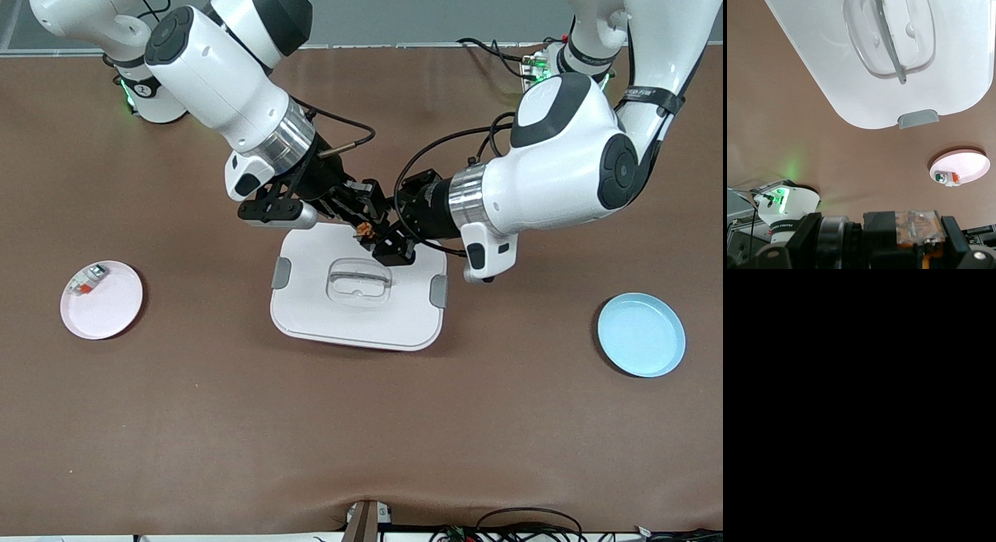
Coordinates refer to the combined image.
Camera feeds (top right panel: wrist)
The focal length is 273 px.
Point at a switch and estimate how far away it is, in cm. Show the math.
Pixel: (955, 178)
Endpoints: (935, 177), (959, 180)
Apparent size = sqrt((959 - 935)**2 + (180 - 177)**2) = 24 px
Physical size ~ 8.0 cm
Depth = focal length * physical size / apparent size = 273 * 8.0 / 24 = 91.0 cm
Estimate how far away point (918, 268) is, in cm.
12.6
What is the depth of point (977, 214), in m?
1.169
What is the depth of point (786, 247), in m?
0.117
